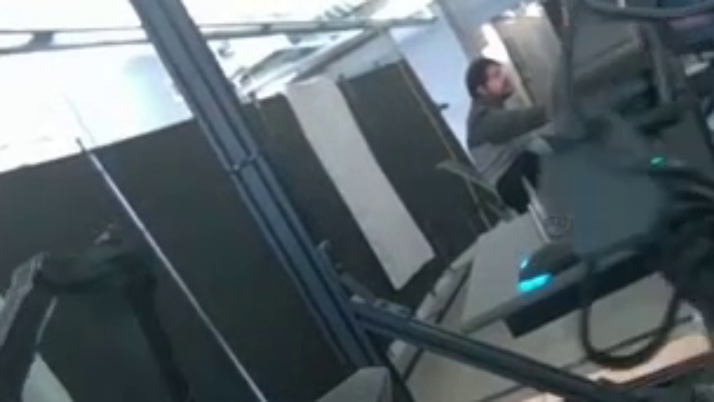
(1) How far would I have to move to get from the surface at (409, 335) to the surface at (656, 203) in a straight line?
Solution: 40.9 centimetres
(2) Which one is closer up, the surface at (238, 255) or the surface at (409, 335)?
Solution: The surface at (409, 335)
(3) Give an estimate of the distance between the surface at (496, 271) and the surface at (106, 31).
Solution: 311.0 centimetres
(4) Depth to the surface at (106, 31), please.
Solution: 390.2 centimetres
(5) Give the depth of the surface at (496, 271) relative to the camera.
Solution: 129.1 centimetres
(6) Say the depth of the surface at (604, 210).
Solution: 37.2 centimetres
